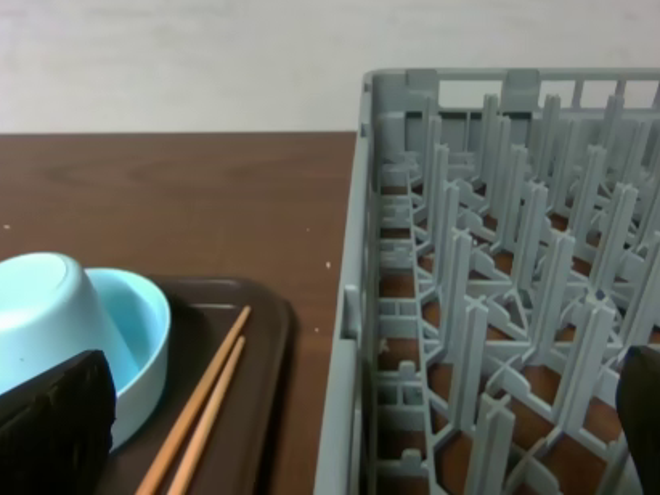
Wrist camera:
[request] Is the light-blue cup at pixel (42,310) left or right of the gripper, and by how much? (in meters) Format: JSON Positive means left.
[reply] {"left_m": 0.143}
[request] How far must I translate sideways so my jaws align with the shallow light-blue dish at pixel (135,302)? (in meters) Format: JSON Use signs: + is left.
[reply] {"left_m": 0.131}
[request] What distance along the pointing axis separates the jaws from the light-blue cup at pixel (42,310)? (in meters) Format: JSON
[reply] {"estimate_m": 0.122}
[request] Distance the end effector must still advance to come level with the shallow light-blue dish at pixel (135,302)? (in meters) Format: JSON
[reply] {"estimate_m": 0.185}
